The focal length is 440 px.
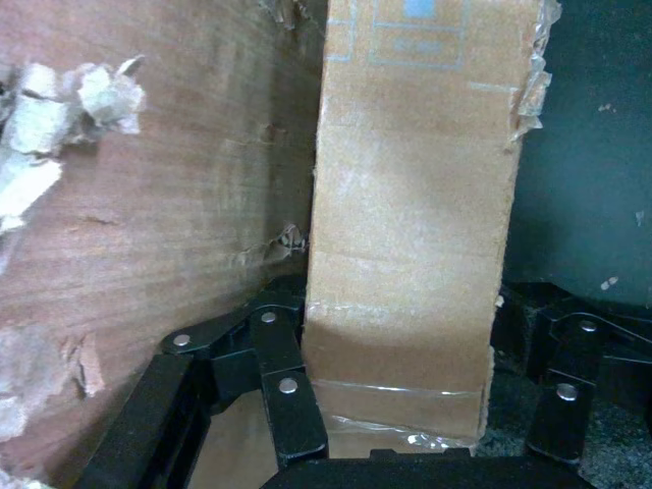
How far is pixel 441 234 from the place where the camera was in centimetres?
11.7

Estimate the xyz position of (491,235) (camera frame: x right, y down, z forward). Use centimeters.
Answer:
(4.4, -0.2, 11.5)

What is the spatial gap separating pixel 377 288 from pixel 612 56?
8.54 inches

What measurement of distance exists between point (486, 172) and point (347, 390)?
72 mm

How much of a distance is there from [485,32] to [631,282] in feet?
0.672

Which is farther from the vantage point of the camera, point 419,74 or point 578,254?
point 578,254

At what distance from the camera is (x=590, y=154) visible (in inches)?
9.54

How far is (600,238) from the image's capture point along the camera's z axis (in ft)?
0.801

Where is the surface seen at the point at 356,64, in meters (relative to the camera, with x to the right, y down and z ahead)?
(0.008, -0.046, 0.114)

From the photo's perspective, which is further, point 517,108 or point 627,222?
point 627,222

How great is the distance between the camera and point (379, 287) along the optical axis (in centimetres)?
12.2

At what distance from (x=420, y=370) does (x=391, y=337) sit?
1.2cm

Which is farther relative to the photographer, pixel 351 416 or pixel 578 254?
pixel 578 254

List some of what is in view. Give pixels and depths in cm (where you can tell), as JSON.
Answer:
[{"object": "carton", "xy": [138, 233]}, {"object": "box", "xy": [412, 223], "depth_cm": 11.8}]

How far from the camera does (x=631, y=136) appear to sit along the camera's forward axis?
0.234 metres

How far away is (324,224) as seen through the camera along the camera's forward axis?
12.2 cm

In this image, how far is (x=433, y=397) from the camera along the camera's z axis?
0.402ft

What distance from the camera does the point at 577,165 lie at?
245mm
